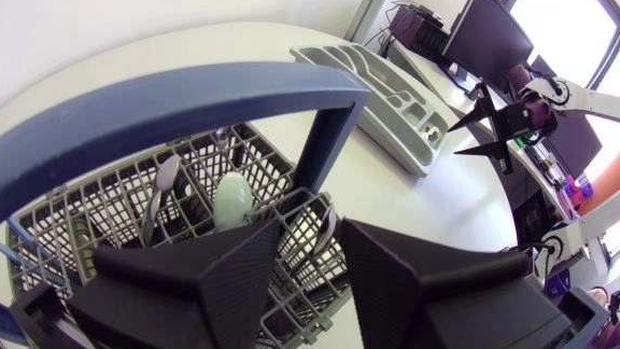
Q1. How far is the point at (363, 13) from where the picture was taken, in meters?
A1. Approx. 0.721m

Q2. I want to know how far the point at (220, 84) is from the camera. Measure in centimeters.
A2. Approx. 4.7cm

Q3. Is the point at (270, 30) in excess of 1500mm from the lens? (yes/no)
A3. No

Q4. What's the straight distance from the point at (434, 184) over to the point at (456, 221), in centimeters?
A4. Approx. 8.5cm

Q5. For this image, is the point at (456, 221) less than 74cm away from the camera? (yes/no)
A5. Yes

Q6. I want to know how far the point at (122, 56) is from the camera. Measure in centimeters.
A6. Approx. 34.9cm

